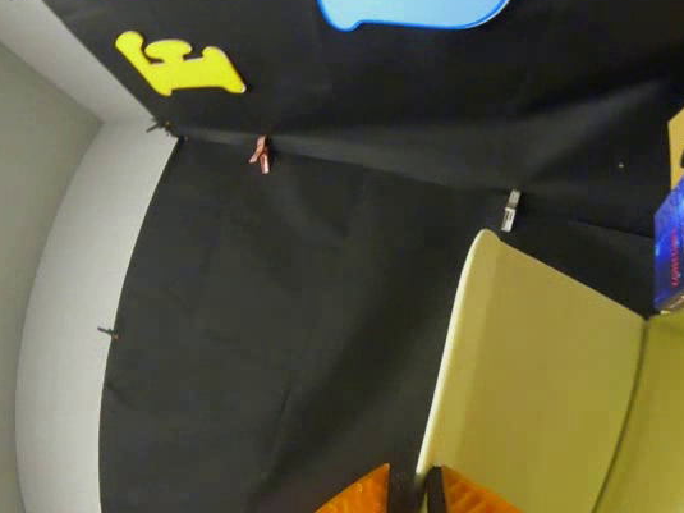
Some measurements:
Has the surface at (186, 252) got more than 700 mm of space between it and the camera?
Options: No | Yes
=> Yes
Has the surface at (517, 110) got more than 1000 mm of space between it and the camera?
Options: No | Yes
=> No
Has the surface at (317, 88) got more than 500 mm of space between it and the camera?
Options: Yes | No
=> Yes
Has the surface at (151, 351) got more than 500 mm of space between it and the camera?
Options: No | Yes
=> Yes
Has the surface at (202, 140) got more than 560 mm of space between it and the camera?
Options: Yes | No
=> Yes
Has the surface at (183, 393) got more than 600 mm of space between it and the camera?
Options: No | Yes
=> Yes
